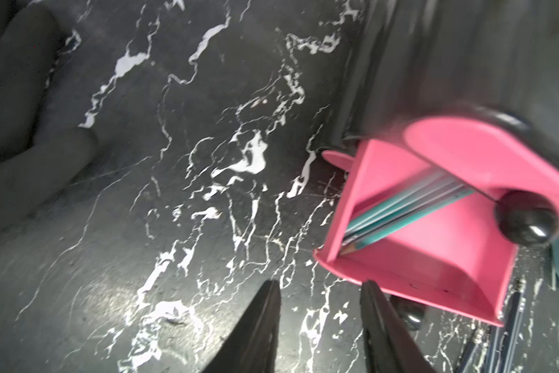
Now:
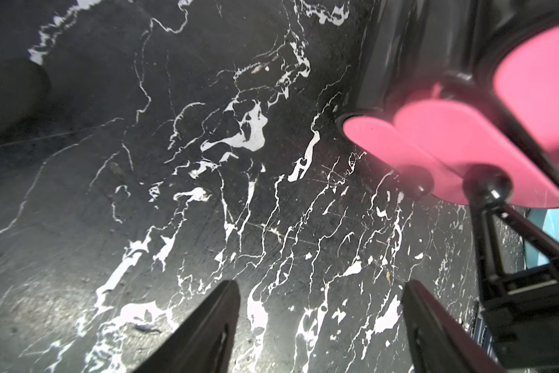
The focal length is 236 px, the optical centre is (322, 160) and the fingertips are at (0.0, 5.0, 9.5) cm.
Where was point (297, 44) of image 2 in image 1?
[291, 76]
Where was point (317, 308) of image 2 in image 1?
[319, 309]
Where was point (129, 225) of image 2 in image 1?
[159, 240]
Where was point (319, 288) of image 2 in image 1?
[320, 292]
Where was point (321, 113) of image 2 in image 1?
[316, 134]
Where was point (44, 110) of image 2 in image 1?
[97, 156]
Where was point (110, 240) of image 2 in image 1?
[146, 252]
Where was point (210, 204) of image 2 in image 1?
[221, 220]
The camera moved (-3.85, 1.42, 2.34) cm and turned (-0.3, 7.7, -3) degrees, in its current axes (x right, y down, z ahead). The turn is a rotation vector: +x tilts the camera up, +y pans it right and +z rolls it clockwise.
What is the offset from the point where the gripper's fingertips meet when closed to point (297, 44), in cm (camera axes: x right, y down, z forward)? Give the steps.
In image 1: (291, 76)
Lens distortion: small
With the camera's turn undone = (291, 76) rotated by (0.3, -7.7, 3) degrees = (263, 70)
Disparity in x = 263 - 297 = -34 px
Pixels from centre = 263 - 322 = -59 px
Depth = (focal length × move right - pixels from centre × move ahead) / disparity = (236 × (-3.85) - (-59) × 2.34) / (-34) = (-908.6 - (-138.06)) / (-34) = -770.54 / (-34) = 22.7 cm
Right of the camera ≈ -2.4 cm
Down from the camera ≈ -10.4 cm
Offset = (right, down, depth) - fingertips = (-2.4, -10.4, 22.7) - (0.0, 5.0, 9.5) = (-2.4, -15.4, 13.2) cm
Between the fingers? no
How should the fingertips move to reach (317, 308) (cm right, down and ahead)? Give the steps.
In image 1: (319, 309)
Lens distortion: small
With the camera's turn undone = (319, 309) rotated by (0.3, -7.7, 3) degrees = (279, 308)
Disparity in x = 279 - 317 = -38 px
Pixels from centre = 279 - 322 = -43 px
Depth = (focal length × move right - pixels from centre × move ahead) / disparity = (236 × (-3.85) - (-43) × 2.34) / (-38) = (-908.6 - (-100.62)) / (-38) = -807.98 / (-38) = 21.3 cm
Right of the camera ≈ -0.4 cm
Down from the camera ≈ 12.5 cm
Offset = (right, down, depth) - fingertips = (-0.4, 12.5, 21.3) - (0.0, 5.0, 9.5) = (-0.4, 7.5, 11.8) cm
Between the fingers? no
